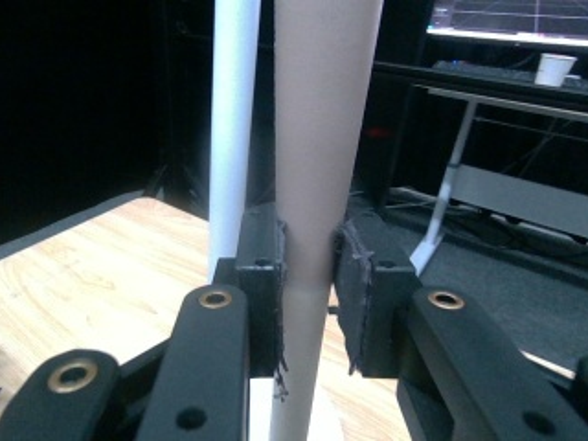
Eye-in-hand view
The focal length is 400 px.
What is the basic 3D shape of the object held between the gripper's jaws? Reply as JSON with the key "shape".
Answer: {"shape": "cylinder"}
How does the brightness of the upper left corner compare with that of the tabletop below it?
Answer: The upper left corner is almost black, while the tabletop is much brighter.
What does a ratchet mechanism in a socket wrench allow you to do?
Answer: It lets you turn a fastener in one direction while swinging the handle back freely without removing the tool.
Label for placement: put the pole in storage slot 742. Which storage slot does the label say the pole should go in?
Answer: Slot 742
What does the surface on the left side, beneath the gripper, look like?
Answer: It is a light-coloured surface with a wood-grain look.
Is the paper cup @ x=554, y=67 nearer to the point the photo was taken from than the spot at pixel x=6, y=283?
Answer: No.
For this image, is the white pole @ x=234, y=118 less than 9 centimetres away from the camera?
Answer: No.
